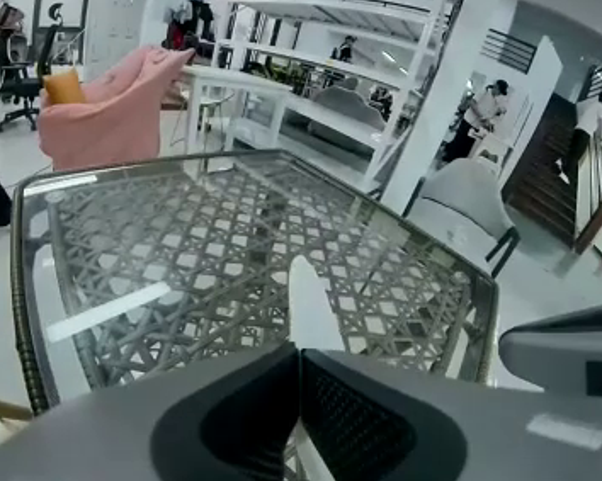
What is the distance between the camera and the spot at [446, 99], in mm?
around 1649mm
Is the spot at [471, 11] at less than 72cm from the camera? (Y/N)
N
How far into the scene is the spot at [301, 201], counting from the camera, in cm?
around 50.8cm
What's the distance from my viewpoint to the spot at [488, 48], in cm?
around 442.3cm
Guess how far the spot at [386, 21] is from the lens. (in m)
around 1.410m
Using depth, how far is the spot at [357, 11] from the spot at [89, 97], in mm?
around 1817mm
